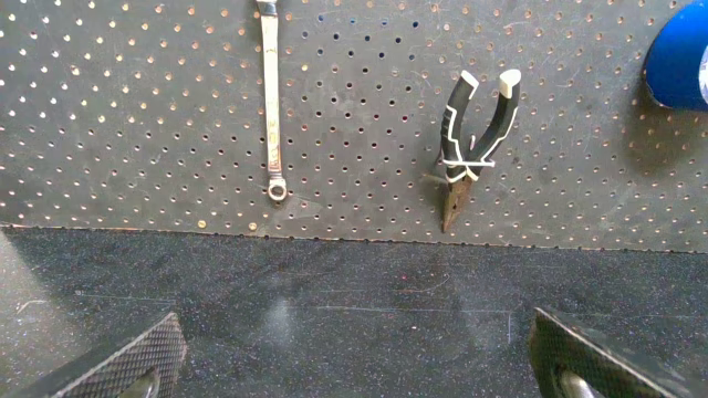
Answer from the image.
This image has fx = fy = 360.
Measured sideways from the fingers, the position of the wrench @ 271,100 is 8.3 cm left.
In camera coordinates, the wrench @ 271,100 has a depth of 31.7 cm.
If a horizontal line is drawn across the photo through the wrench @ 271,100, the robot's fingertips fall below it.
